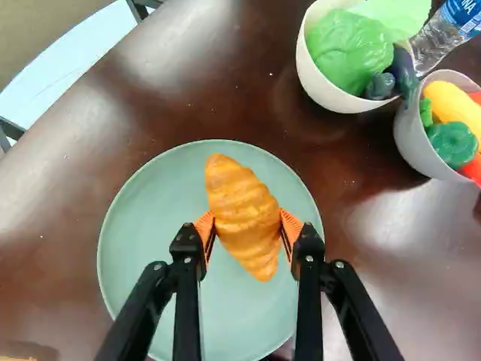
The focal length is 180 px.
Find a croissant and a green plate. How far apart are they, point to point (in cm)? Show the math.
Croissant: at (244, 214), depth ≈ 15.7 cm
Green plate: at (143, 226), depth ≈ 20.7 cm
Gap across the image ≈ 12.0 cm
Depth gap = 20.7 − 15.7 = 5.0 cm
Total distance = √(gap across the image² + depth gap²) = √(12.0² + 5.0²) = 13.0 cm
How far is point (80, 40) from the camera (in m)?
0.951
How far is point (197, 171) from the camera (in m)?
0.228
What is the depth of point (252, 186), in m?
0.163
